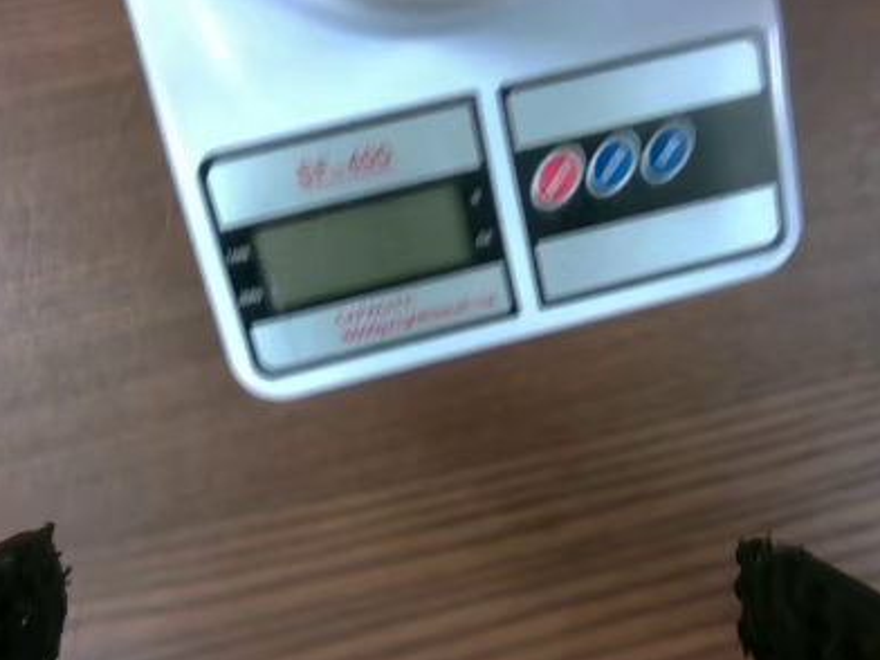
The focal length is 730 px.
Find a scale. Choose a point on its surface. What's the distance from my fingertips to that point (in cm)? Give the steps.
Where the fingertips would meet: at (411, 578), depth ≈ 9.5 cm
Scale: at (486, 173), depth ≈ 17.7 cm
Ahead = object depth − fingertip depth = 17.7 − 9.5 = 8.2 cm
Right of the fingertips ≈ 1.7 cm
Down from the fingertips ≈ -6.9 cm
Total distance = √(ahead² + right² + down²) = √(8.2² + 1.7² + (-6.9)²) = 10.9 cm
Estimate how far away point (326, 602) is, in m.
0.205
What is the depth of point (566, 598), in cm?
21.1
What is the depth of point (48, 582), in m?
0.093
